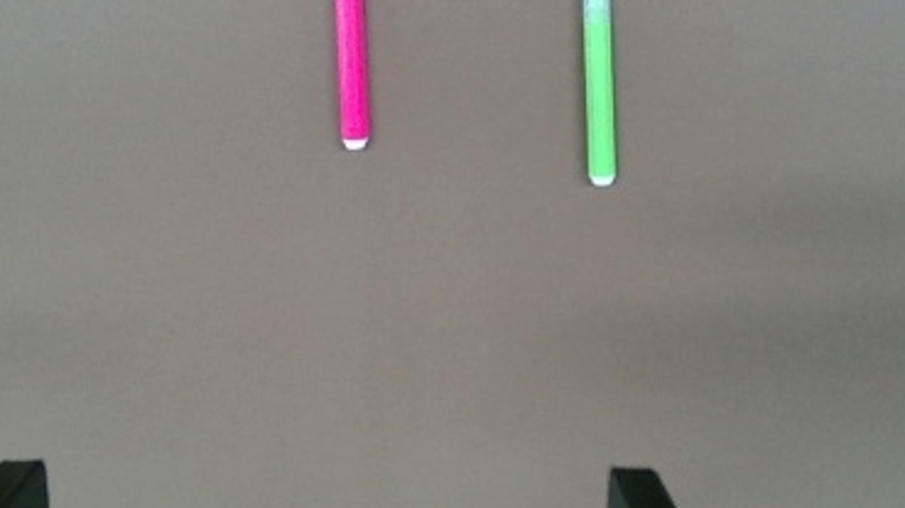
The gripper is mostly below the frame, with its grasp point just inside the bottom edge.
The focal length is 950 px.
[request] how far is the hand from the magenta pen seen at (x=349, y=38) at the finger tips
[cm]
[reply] around 42.8 cm
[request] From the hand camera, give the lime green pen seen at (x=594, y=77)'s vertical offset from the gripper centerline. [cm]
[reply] up: 5.4 cm
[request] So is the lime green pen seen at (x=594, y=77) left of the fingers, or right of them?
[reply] right
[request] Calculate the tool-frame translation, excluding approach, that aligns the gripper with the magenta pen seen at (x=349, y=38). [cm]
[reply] left: 1.6 cm / up: 7.7 cm
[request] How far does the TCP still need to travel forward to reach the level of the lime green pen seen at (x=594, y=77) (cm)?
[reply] around 41.1 cm
